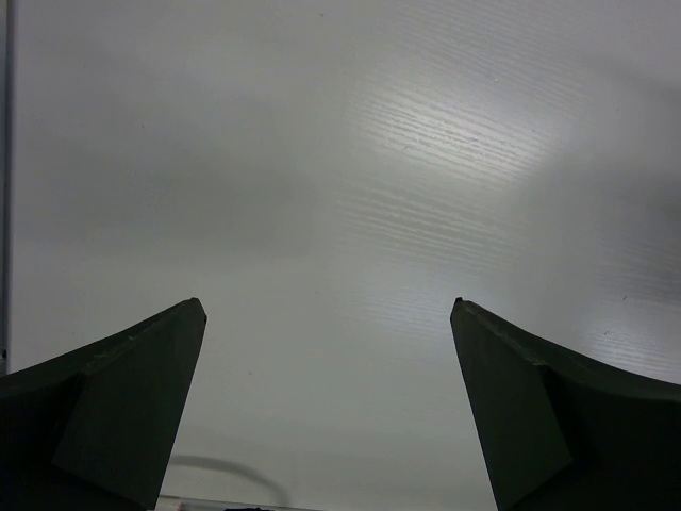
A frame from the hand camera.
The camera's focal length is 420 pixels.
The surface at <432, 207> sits 29.6 centimetres from the camera.
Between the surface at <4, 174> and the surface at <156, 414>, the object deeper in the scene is the surface at <4, 174>.
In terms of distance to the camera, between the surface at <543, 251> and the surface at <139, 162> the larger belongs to the surface at <543, 251>.
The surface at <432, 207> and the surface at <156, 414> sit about 23.0 centimetres from each other.
